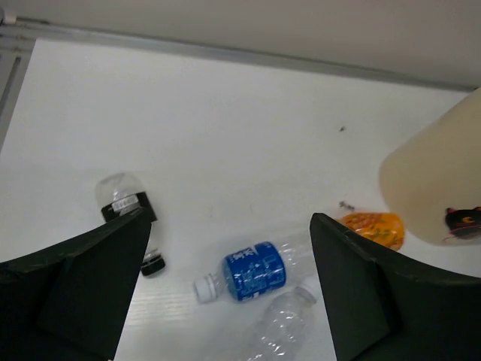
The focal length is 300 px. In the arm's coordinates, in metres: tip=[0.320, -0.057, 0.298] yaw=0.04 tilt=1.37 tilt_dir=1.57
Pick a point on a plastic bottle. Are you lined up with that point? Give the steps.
Plastic bottle: at (276, 338)
Where the gripper would land if lowered vertically: (186, 291)
Offset right in the image ~ 0.124 m
Offset up in the image ~ -0.055 m
Image right, in the arm's axes = (cos(yaw), sin(yaw)) = (cos(0.04), sin(0.04)) = (0.999, 0.040)
Image up, in the arm's axes = (-sin(yaw), cos(yaw)) = (-0.040, 0.999)
Move = offset right * image right + offset up * image up = 0.124 * (0.999, 0.040) + (-0.055) * (-0.040, 0.999) = (0.126, -0.050) m
Goal = tip + move = (0.320, -0.057) + (0.126, -0.050) = (0.446, -0.107) m
Length of the move = sqrt(0.126**2 + (-0.050)**2) = 0.136 m
Lined up (within 0.02 m)? 0.136 >= 0.02, so no
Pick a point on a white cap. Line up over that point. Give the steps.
White cap: at (204, 286)
Where the gripper would land if lowered vertically: (186, 291)
Offset right in the image ~ 0.019 m
Offset up in the image ~ 0.001 m
Image right, in the arm's axes = (cos(yaw), sin(yaw)) = (cos(0.04), sin(0.04)) = (0.999, 0.040)
Image up, in the arm's axes = (-sin(yaw), cos(yaw)) = (-0.040, 0.999)
Move = offset right * image right + offset up * image up = 0.019 * (0.999, 0.040) + 0.001 * (-0.040, 0.999) = (0.019, 0.002) m
Goal = tip + move = (0.320, -0.057) + (0.019, 0.002) = (0.339, -0.055) m
Length of the move = sqrt(0.019**2 + 0.002**2) = 0.019 m
Lined up to begin with (within 0.02 m)? 0.019 < 0.02, so yes
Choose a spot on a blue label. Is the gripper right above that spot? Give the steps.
Blue label: at (254, 270)
Where the gripper would land if lowered vertically: (186, 291)
Offset right in the image ~ 0.077 m
Offset up in the image ~ 0.021 m
Image right, in the arm's axes = (cos(yaw), sin(yaw)) = (cos(0.04), sin(0.04)) = (0.999, 0.040)
Image up, in the arm's axes = (-sin(yaw), cos(yaw)) = (-0.040, 0.999)
Move = offset right * image right + offset up * image up = 0.077 * (0.999, 0.040) + 0.021 * (-0.040, 0.999) = (0.076, 0.024) m
Goal = tip + move = (0.320, -0.057) + (0.076, 0.024) = (0.396, -0.033) m
Length of the move = sqrt(0.076**2 + 0.024**2) = 0.080 m
Lined up (within 0.02 m)? 0.080 >= 0.02, so no
